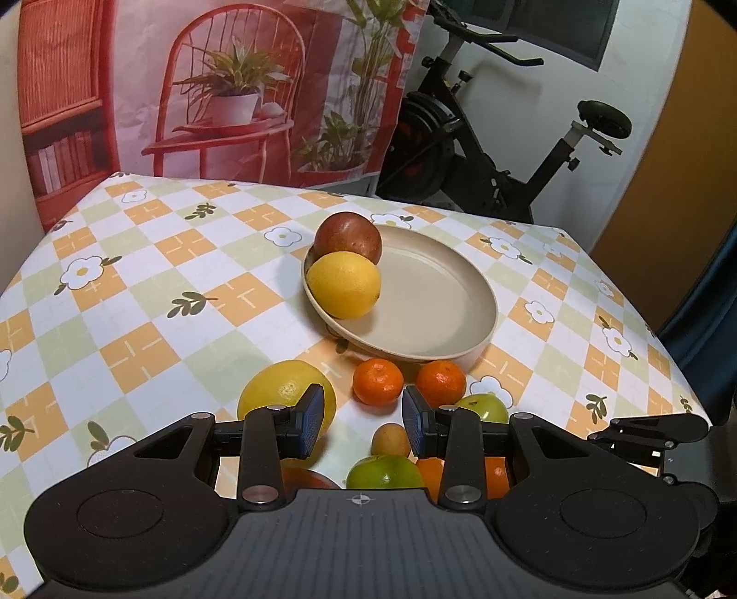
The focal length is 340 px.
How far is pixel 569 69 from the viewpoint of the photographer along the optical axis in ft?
3.105

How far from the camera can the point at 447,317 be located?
334 mm

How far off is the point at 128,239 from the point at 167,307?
0.442 feet

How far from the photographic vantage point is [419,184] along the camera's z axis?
1.384 m

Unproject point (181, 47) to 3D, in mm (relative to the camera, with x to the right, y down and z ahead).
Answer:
(-387, -567, 499)

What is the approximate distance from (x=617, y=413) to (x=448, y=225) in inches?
13.87

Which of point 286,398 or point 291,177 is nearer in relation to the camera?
point 286,398

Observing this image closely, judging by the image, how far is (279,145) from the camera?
91.3 centimetres

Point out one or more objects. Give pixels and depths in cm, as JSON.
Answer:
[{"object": "exercise bike", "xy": [470, 170], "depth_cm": 122.2}, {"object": "lemon", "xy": [277, 392], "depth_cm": 18.7}, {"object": "checked flower cloth", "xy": [138, 295], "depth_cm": 27.4}, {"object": "yellow citrus fruit", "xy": [343, 284], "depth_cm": 27.3}, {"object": "beige plate", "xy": [442, 295], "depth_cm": 35.8}, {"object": "printed backdrop", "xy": [231, 92], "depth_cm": 68.0}]

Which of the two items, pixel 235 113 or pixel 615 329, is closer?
pixel 615 329

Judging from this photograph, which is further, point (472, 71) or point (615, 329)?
point (472, 71)

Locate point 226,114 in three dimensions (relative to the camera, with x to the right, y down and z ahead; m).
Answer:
(-0.337, -0.492, 0.712)

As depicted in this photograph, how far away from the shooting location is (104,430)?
0.595 ft

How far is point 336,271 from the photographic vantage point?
0.274 m

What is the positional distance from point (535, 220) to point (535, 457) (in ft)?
5.142

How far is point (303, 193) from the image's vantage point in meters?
0.480

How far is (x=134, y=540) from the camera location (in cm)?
4.0

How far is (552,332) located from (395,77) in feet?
3.689
